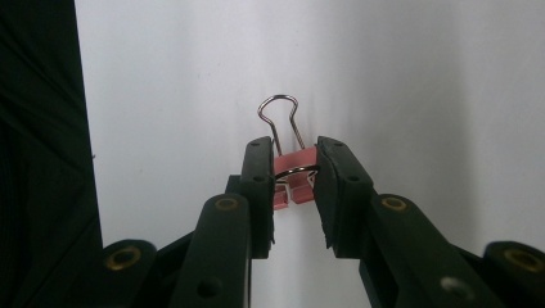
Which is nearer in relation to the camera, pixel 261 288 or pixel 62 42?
pixel 261 288

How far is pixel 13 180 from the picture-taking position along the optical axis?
0.227 meters

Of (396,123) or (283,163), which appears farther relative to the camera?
(396,123)

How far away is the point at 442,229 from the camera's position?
6.04 inches

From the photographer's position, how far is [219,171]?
16.2 cm

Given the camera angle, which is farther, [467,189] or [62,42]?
[62,42]

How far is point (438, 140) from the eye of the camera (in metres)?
0.154

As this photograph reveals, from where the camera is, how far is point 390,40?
0.515ft

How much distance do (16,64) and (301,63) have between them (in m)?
0.242

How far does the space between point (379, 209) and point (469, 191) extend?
0.114 metres

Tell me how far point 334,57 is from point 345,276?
0.125 meters

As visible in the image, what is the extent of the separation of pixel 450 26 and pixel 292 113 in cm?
10.1

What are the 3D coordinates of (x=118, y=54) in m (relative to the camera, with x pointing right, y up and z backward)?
(-0.091, 0.060, -0.166)

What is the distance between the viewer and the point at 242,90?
0.162 metres

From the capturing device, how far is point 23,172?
232mm

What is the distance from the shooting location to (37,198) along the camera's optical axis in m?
0.236

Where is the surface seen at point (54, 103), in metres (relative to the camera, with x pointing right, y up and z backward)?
(-0.187, 0.045, -0.238)
